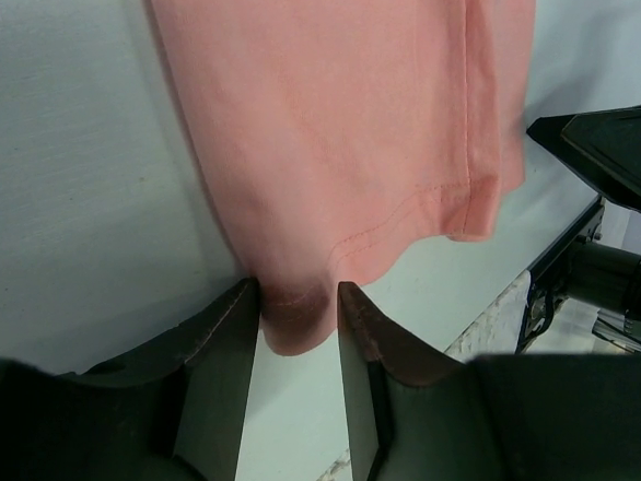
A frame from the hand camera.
the shirt @ 351,103–pixel 446,77 distance (m) = 0.058
farther one between the shirt @ 351,103 and pixel 293,443 = pixel 293,443
nearest to cam (pixel 369,447|pixel 404,54) = pixel 369,447
depth reading for pixel 446,77 (m) = 0.183
